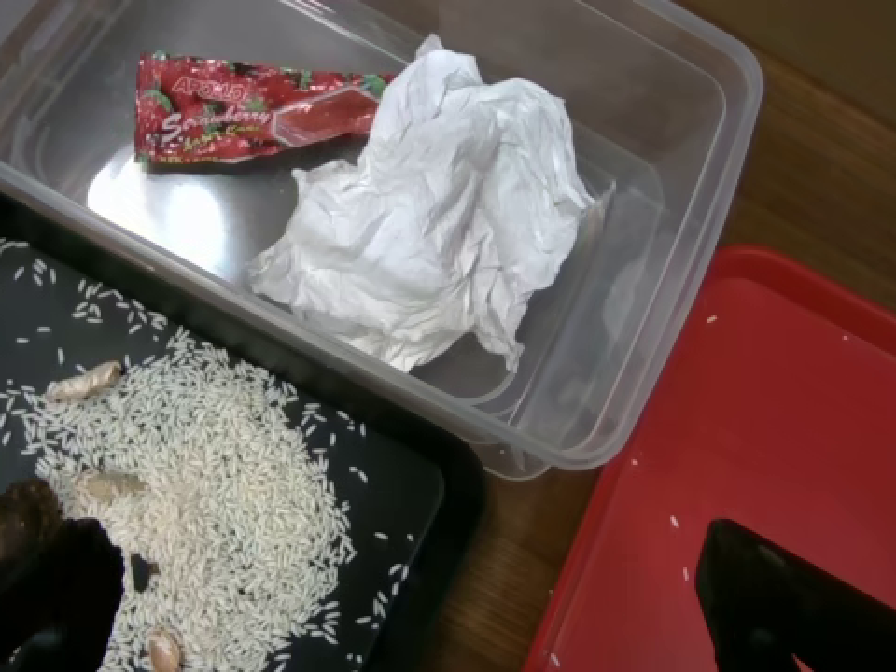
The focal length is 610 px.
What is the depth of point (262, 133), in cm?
30.1
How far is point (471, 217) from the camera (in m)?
0.285
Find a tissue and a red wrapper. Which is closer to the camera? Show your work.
Tissue: pixel (419, 251), depth: about 26.6 cm
Red wrapper: pixel (224, 111), depth: about 30.1 cm
Compare the depths: 26.6 < 30.1
Answer: tissue
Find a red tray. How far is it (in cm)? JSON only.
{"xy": [822, 432], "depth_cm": 32.0}
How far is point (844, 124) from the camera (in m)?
0.369
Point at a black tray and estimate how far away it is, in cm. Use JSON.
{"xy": [419, 503], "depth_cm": 28.6}
